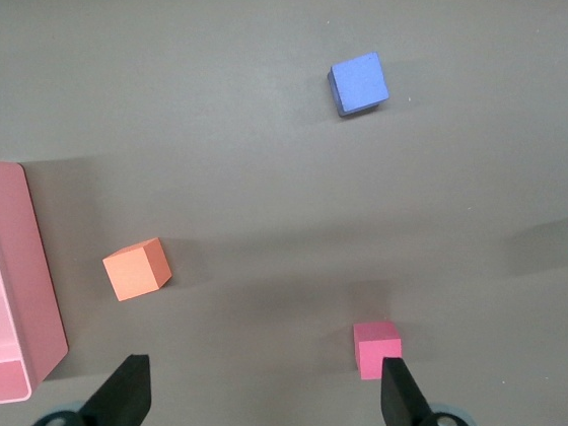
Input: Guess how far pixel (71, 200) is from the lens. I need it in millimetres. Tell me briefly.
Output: Along the camera's viewing axis, pixel (71, 200) is 579 mm out.
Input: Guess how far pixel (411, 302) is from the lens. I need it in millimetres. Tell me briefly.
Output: Along the camera's viewing axis, pixel (411, 302) is 588 mm out.
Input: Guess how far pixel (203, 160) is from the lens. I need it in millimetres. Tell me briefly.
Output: Along the camera's viewing axis, pixel (203, 160) is 564 mm out.
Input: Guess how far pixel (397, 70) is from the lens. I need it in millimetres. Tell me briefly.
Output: Along the camera's viewing axis, pixel (397, 70) is 536 mm out.
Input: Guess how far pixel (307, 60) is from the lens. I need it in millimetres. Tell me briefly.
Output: Along the camera's viewing axis, pixel (307, 60) is 538 mm out.
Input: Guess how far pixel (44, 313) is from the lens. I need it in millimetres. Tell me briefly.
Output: Along the camera's viewing axis, pixel (44, 313) is 564 mm out.
